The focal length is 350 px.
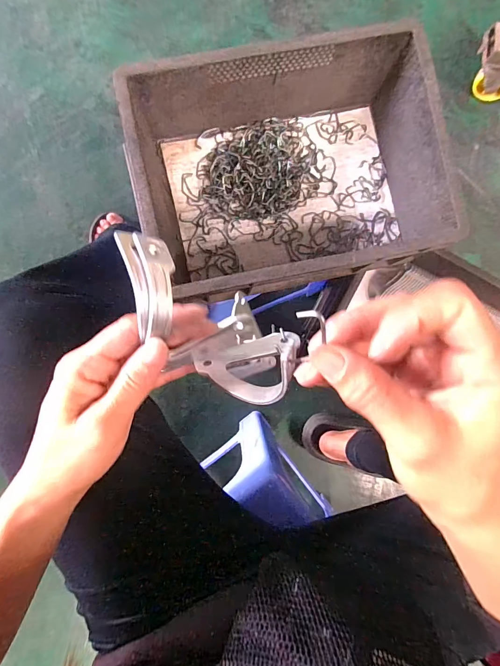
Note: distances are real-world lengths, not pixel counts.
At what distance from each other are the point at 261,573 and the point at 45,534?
25.4 centimetres

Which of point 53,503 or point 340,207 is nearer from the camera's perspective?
point 53,503

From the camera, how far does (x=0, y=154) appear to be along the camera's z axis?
69.0 cm

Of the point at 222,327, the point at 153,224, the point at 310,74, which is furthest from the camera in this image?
the point at 310,74

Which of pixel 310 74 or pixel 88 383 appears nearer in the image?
pixel 88 383

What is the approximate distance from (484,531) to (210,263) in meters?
0.393

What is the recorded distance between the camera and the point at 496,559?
164 mm

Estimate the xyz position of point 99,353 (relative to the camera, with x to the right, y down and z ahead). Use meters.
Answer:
(-0.084, 0.011, 0.194)

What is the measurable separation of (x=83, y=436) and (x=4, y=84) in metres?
0.856

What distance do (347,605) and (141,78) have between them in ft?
1.862

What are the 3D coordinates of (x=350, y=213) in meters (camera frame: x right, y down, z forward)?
(0.138, -0.165, 0.482)

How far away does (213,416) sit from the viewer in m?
0.706

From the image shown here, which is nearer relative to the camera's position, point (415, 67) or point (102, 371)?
point (102, 371)

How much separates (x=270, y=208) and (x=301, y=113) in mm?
137

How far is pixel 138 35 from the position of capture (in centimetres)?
72.0

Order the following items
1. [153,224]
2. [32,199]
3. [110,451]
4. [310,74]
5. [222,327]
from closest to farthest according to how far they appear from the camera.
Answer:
1. [110,451]
2. [222,327]
3. [153,224]
4. [310,74]
5. [32,199]

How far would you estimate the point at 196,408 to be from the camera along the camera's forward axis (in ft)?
2.327

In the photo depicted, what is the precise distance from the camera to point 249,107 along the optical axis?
1.425ft

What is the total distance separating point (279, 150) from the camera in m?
0.460

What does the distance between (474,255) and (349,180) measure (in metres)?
0.439

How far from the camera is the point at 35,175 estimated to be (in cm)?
69.7

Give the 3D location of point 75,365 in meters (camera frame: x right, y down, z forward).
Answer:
(-0.095, 0.018, 0.190)

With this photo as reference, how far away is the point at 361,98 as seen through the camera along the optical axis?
46.8cm
